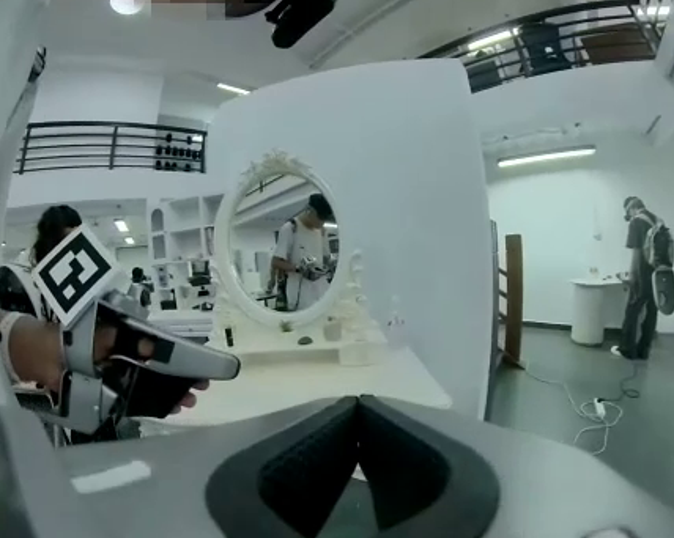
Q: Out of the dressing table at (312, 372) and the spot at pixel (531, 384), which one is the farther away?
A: The spot at pixel (531, 384).
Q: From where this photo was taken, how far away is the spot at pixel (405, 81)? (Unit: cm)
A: ~92.7 centimeters.
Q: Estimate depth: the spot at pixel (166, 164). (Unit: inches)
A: ~133.2 inches.
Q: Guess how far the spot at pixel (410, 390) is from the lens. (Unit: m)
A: ~0.613 meters.
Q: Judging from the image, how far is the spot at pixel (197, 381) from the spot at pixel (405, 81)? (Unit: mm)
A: ~1303 millimeters.
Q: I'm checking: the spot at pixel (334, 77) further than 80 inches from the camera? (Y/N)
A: N.
